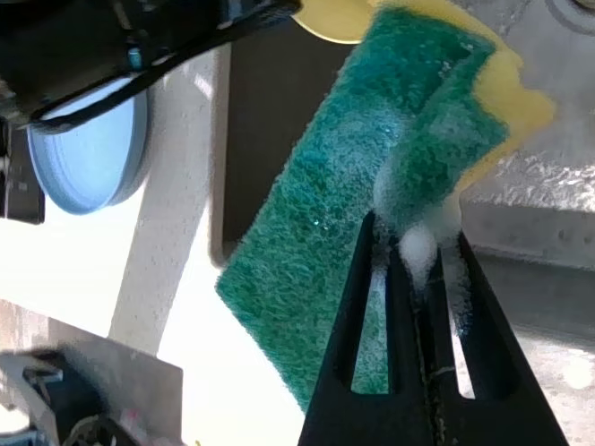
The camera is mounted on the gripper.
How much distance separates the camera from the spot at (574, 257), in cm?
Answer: I'd estimate 48.5 centimeters.
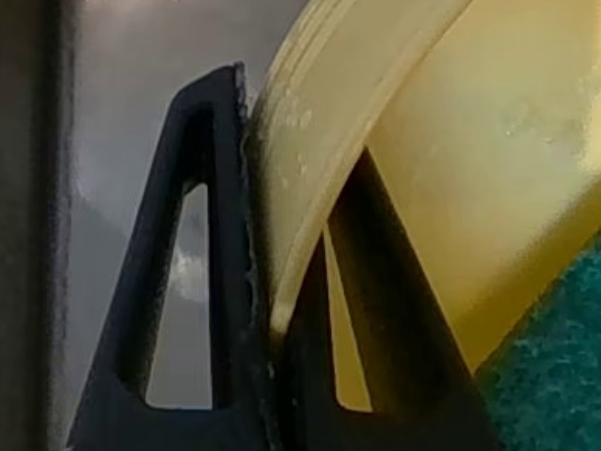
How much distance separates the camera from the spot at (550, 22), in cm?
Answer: I'd estimate 16.5 centimeters.
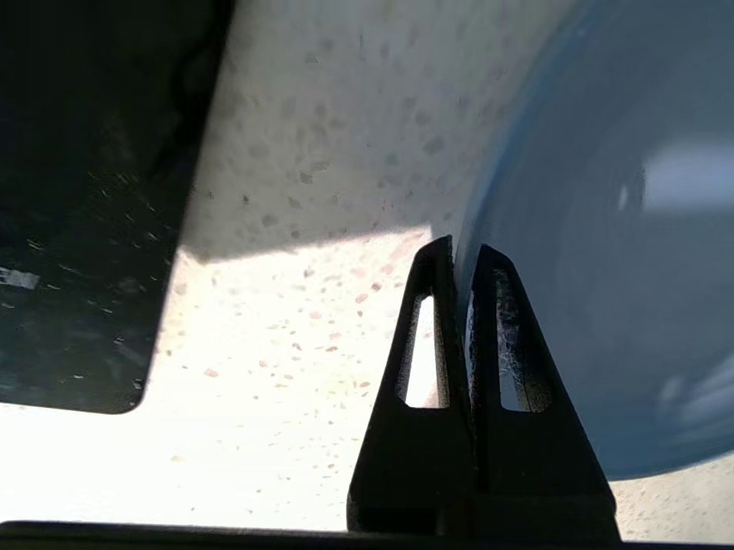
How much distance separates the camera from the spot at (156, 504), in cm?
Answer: I'd estimate 17.9 centimeters.
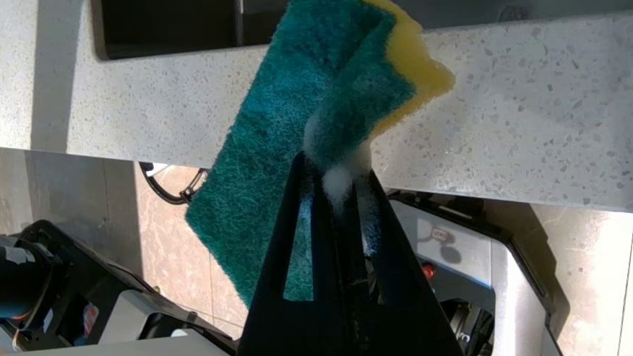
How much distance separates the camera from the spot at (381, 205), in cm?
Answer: I'd estimate 10.9 centimeters.
